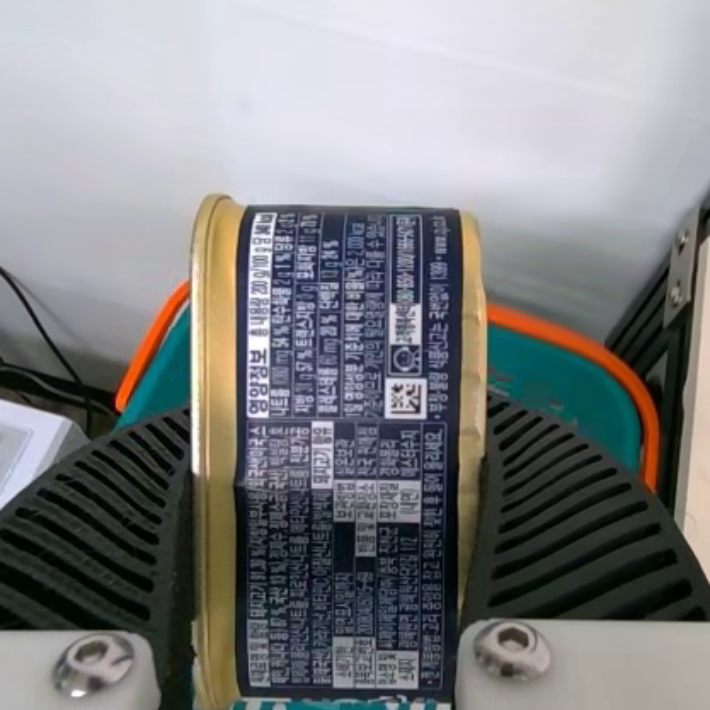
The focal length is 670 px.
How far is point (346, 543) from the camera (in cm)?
10.8
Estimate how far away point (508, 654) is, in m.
0.065
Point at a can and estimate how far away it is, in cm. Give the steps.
Location: (339, 315)
Endpoints: (338, 208), (338, 697)
Size in pixels = 697 - 208 = 489 px
True size ~ 8.1 cm
Distance from the camera = focal length * true size / size in pixels = 670 * 8.1 / 489 = 11.1 cm
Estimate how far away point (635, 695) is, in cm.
6.2
